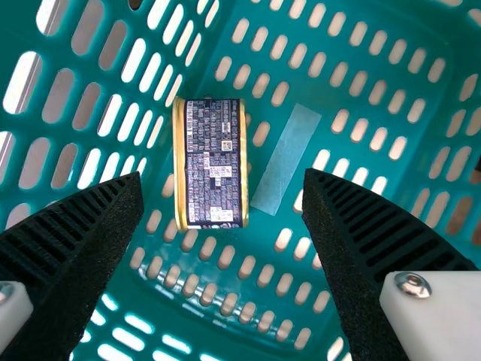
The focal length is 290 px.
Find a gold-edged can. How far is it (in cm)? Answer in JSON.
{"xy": [215, 161], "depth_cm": 20.4}
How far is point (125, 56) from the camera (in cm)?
15.9
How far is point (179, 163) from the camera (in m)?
0.203
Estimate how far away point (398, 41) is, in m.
0.244
